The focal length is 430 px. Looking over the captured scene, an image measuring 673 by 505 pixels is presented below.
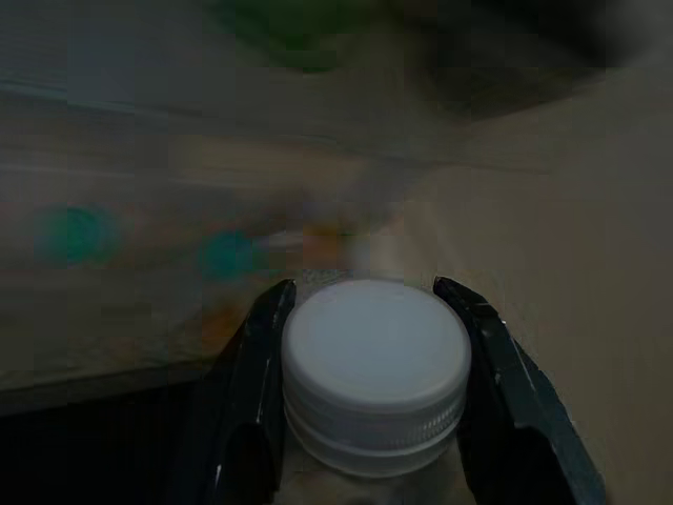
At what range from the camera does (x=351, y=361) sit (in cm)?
7.2

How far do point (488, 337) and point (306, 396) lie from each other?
3.5 centimetres

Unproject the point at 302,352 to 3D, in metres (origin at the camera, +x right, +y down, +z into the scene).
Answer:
(-0.006, 0.017, 0.073)

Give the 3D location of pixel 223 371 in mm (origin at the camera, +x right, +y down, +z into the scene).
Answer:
(-20, 21, 73)

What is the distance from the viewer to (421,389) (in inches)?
2.69

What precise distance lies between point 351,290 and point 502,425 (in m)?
0.036

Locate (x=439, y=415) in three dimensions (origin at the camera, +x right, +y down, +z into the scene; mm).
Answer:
(16, 26, 69)

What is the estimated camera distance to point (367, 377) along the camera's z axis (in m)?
0.070

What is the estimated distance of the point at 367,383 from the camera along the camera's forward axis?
6.9cm

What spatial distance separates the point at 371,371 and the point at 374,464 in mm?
16

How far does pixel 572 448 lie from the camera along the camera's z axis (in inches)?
2.54

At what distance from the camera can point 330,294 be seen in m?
0.087

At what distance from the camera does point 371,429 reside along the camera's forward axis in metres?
0.068

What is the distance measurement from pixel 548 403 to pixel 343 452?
3.5 cm

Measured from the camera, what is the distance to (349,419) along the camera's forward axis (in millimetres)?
67

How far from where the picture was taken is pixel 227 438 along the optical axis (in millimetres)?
62
